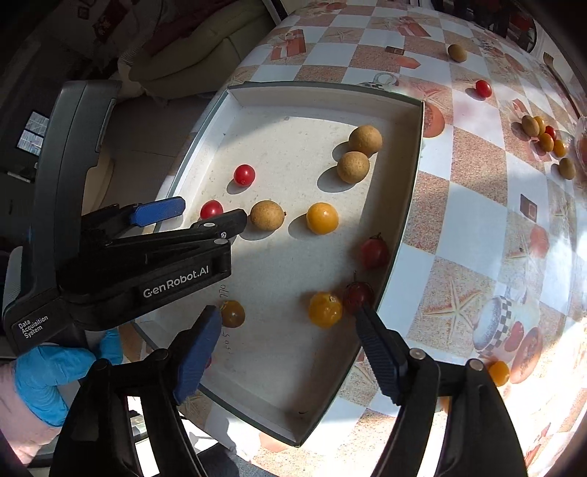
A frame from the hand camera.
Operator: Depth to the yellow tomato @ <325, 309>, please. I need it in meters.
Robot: Approx. 0.145 metres
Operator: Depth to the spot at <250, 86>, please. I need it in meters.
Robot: Approx. 0.195 metres
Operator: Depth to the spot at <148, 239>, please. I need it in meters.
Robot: Approx. 0.095 metres
